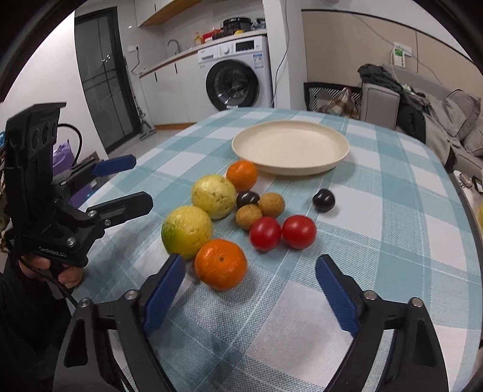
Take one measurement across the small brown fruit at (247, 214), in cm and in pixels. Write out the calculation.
Actual span: about 2.6 cm
Edge pixels: (238, 224), (257, 206)
Span in pixels = sqrt((257 - 238)^2 + (224 - 206)^2) = 26 px
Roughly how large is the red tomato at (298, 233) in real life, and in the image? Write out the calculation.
Actual span: about 2.9 cm
Edge pixels: (295, 248), (302, 215)
Span in pixels = sqrt((302 - 295)^2 + (248 - 215)^2) = 34 px
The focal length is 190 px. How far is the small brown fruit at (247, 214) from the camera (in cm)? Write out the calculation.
Distance = focal length * actual span / span in pixels = 190 * 2.6 / 26 = 19.0 cm
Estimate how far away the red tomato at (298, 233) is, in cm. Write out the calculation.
Distance = focal length * actual span / span in pixels = 190 * 2.9 / 34 = 16.2 cm
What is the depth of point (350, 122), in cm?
41.3
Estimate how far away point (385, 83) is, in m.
0.61
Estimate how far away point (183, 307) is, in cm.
13.6
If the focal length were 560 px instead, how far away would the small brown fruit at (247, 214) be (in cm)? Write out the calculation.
Distance = focal length * actual span / span in pixels = 560 * 2.6 / 26 = 56.0 cm
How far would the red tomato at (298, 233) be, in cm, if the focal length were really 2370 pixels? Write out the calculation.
Distance = focal length * actual span / span in pixels = 2370 * 2.9 / 34 = 202.1 cm
